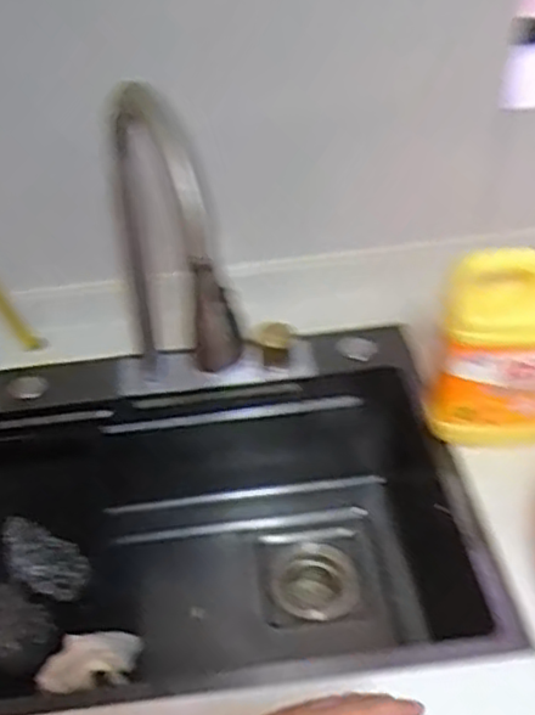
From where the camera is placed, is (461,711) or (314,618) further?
(314,618)

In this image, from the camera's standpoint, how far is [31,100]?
36.63 inches

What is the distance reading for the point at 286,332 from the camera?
97.3cm

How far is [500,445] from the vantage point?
34.17 inches

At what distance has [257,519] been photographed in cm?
104.6

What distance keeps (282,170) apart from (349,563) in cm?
51.0

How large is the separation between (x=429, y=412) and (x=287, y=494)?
0.920 feet

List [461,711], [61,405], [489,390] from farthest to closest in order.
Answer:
[61,405] > [489,390] > [461,711]

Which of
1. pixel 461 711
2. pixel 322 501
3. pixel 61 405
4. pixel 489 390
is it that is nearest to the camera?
pixel 461 711

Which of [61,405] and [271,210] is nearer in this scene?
[61,405]

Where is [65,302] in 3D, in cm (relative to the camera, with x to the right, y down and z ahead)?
(-26.0, -7.1, 102.5)

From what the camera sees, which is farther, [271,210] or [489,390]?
[271,210]

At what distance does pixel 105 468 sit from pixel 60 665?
290 mm

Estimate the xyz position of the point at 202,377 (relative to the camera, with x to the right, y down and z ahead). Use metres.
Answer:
(-0.078, 0.024, 0.957)

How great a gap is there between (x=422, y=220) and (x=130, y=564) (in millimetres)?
579

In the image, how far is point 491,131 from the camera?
101.4cm

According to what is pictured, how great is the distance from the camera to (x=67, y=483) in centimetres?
97.5

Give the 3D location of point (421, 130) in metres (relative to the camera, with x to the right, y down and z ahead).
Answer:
(0.189, -0.280, 1.028)

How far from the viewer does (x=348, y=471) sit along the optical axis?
1060mm

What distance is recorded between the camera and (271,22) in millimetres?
973

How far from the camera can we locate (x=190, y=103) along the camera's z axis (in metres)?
1.011

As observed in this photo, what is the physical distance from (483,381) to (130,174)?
0.392m

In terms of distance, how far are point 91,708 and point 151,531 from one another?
0.372 meters
